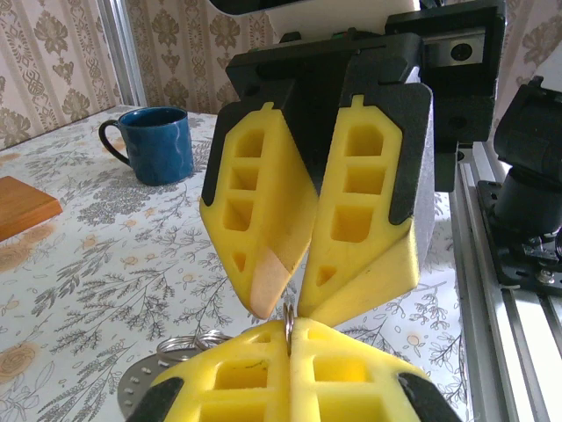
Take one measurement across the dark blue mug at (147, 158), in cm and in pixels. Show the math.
True size ≈ 11.1 cm
Endpoints: (140, 109), (152, 185)
Apparent size = √((152 - 140)² + (185 - 109)²) = 77 px
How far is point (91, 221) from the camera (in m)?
0.397
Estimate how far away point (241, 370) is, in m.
0.073
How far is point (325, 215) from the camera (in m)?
0.094
